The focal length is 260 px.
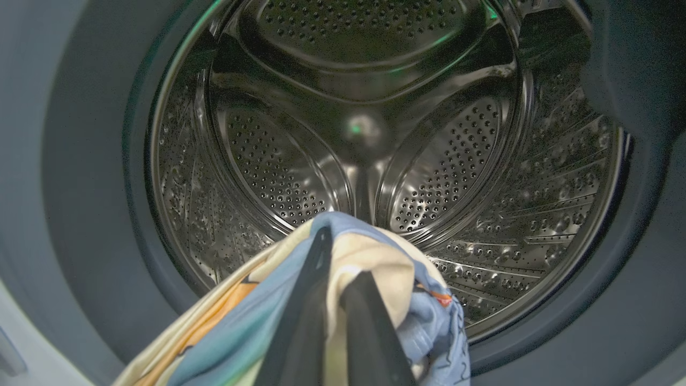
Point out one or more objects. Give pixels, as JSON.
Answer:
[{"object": "drum", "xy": [364, 129]}, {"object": "grey gasket", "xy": [90, 187]}]

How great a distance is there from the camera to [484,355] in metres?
0.222

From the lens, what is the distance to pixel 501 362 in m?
0.210
